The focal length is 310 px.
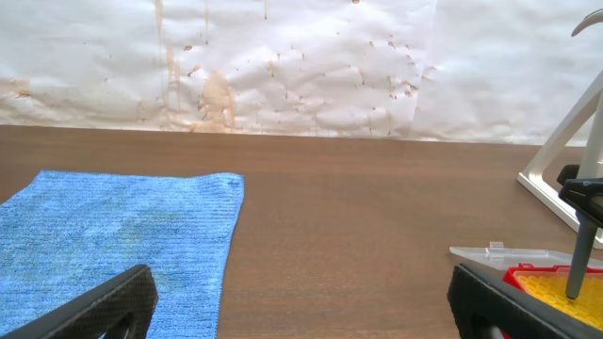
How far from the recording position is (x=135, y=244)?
1.088ft

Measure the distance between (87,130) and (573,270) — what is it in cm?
73.0

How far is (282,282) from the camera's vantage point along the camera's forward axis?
0.305 metres

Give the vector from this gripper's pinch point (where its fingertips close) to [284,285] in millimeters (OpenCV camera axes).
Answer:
(-11, 78, 204)

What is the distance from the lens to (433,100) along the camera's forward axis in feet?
1.983

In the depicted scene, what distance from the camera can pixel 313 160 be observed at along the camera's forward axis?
1.742ft

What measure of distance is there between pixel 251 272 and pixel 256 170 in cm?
20.7

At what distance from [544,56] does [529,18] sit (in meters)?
0.084

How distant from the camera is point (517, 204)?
44.7 cm

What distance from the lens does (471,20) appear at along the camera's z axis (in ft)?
1.788

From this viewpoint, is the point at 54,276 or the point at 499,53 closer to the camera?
the point at 54,276

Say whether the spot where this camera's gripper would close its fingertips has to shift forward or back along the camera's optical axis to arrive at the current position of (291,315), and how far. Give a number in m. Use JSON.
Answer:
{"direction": "forward", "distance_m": 0.177}

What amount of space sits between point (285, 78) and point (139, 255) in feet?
1.304

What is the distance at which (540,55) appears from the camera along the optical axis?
1.889 feet

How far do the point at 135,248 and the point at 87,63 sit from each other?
415mm

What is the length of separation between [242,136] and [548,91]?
61.9 centimetres

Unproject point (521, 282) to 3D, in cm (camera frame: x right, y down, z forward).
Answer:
(18.8, 9.3, 25.1)

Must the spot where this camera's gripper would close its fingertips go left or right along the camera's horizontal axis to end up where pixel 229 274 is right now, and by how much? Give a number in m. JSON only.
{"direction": "left", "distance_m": 0.067}

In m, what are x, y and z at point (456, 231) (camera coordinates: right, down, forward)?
(0.206, 0.078, 0.388)

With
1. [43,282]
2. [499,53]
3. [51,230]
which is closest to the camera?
[43,282]

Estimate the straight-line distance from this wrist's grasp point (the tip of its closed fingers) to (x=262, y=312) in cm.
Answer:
20.3

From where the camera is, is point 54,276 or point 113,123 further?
point 113,123

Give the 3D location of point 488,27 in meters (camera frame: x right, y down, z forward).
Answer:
(0.352, -0.260, 0.551)

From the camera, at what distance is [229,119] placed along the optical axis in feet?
2.003

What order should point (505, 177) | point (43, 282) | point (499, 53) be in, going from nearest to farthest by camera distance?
point (43, 282), point (505, 177), point (499, 53)

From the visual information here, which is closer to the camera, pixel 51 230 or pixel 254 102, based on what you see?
pixel 51 230

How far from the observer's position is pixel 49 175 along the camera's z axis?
0.438 m
